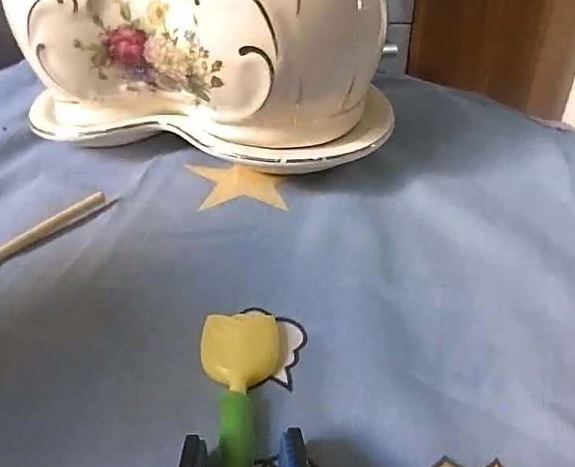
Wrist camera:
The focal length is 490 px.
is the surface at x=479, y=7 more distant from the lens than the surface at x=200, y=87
yes
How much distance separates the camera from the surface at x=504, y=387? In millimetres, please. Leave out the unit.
138
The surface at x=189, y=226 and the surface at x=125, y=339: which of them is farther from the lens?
surface at x=189, y=226
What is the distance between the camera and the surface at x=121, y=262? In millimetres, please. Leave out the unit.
175
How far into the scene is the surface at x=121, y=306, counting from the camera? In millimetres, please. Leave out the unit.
159
